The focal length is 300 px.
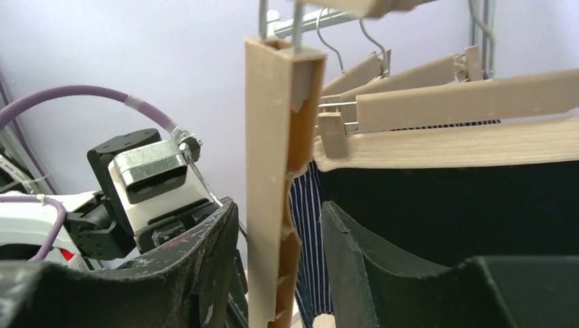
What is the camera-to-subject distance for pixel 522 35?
531mm

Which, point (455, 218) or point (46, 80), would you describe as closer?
point (455, 218)

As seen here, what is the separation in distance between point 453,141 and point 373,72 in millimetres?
198

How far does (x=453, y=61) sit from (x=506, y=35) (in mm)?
373

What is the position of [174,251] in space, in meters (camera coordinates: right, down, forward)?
(-0.033, 0.024, 0.083)

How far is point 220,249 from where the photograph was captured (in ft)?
0.349

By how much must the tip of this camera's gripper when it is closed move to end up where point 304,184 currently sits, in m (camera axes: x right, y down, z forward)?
(0.018, -0.003, 0.130)

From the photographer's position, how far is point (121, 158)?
0.189 m

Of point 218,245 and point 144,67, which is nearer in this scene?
point 218,245

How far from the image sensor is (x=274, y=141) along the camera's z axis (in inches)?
3.62

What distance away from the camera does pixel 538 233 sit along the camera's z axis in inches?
9.33

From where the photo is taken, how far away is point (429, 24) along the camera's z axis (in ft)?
1.942

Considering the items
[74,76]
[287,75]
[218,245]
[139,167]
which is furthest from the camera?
[74,76]

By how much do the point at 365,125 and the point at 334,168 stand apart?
0.052 m

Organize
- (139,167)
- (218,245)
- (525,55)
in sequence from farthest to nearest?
1. (525,55)
2. (139,167)
3. (218,245)

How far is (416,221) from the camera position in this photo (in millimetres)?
261

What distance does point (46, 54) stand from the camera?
0.585 m

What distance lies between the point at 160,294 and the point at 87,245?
32.9cm

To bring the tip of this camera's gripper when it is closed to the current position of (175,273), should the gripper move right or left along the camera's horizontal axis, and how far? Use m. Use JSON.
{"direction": "left", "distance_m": 0.021}

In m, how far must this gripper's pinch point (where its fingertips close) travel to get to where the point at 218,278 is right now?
0.055

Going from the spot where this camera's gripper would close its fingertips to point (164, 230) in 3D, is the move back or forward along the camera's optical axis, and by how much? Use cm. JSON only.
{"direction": "forward", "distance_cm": 5.7}

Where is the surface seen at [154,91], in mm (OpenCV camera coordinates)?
(-287, -157, 624)

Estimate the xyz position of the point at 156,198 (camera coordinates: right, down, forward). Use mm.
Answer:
(-95, 23, 208)

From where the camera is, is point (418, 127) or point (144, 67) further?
point (144, 67)

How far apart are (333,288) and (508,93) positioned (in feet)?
0.598

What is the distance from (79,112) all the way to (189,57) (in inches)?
10.85

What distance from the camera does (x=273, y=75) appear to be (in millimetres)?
82
